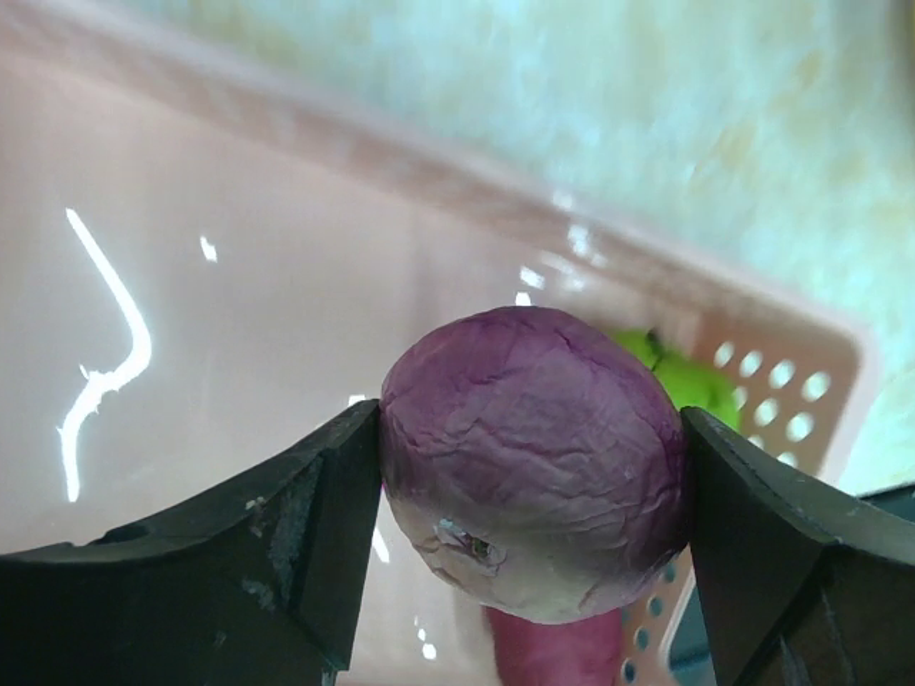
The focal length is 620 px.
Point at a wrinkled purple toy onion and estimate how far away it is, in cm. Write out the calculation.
Pixel: (528, 429)
Endpoints: (496, 309), (574, 621)
Size in pixels = sqrt((574 - 496)^2 + (621 - 309)^2) = 322 px
Actual size: about 6.5 cm
Depth = focal length * actual size / size in pixels = 620 * 6.5 / 322 = 12.5 cm
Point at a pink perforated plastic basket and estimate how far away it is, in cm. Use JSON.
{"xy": [199, 286], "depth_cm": 20.3}
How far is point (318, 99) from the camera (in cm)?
20.3
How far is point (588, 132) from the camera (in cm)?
23.6
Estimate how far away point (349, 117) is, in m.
0.208
